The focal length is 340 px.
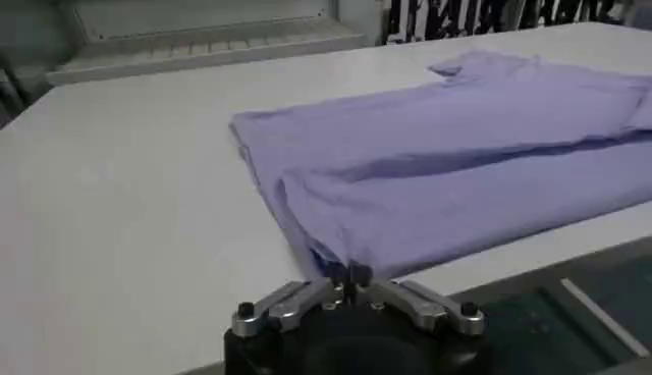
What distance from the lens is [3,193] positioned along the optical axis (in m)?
0.381

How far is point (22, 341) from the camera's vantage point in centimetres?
24.1

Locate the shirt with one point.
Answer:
[458,154]

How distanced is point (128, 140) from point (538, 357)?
114.6 cm

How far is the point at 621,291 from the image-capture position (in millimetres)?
1096

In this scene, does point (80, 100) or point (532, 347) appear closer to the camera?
point (80, 100)

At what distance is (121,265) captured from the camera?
0.290 m

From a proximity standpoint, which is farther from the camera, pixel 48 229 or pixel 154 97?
pixel 154 97

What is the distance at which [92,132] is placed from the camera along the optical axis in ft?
1.588

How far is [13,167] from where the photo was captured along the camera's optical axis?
419 millimetres

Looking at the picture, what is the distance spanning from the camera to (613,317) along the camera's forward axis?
3.363 feet

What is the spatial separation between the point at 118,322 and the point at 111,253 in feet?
0.258

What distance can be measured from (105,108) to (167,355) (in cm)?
48.1

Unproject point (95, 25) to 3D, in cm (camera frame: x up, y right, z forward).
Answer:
(49.9, -69.7, 100.2)

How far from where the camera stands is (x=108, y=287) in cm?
27.2

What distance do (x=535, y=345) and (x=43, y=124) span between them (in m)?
1.277

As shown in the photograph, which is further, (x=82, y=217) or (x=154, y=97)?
(x=154, y=97)

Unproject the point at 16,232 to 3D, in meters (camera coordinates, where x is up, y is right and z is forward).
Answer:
(-0.040, -0.304, 0.328)
